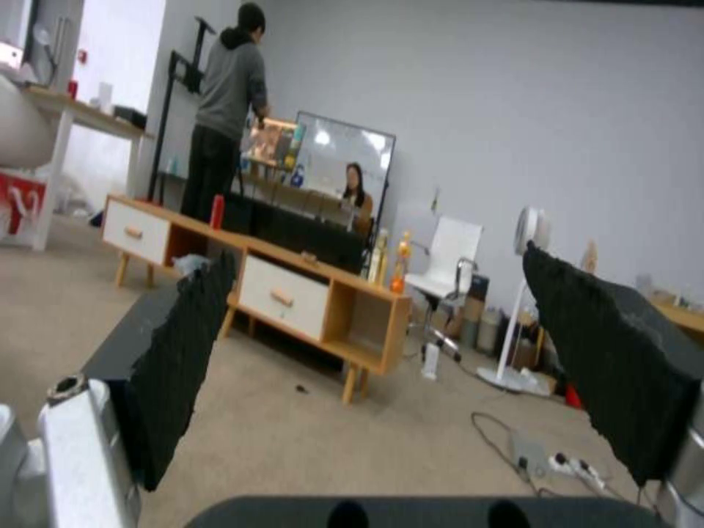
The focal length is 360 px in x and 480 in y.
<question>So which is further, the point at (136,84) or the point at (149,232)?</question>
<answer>Of the point at (136,84) and the point at (149,232), the more distant from the viewpoint is the point at (136,84).</answer>
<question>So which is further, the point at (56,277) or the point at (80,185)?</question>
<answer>Of the point at (56,277) and the point at (80,185), the more distant from the viewpoint is the point at (80,185).</answer>
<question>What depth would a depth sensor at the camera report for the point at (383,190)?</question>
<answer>From the lens, the point at (383,190) is about 4.42 meters away.</answer>
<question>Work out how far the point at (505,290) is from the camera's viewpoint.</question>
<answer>From the lens, the point at (505,290) is about 3.88 meters away.</answer>
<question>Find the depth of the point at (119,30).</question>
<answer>The distance between the lens and the point at (119,30) is 3.71 meters.</answer>
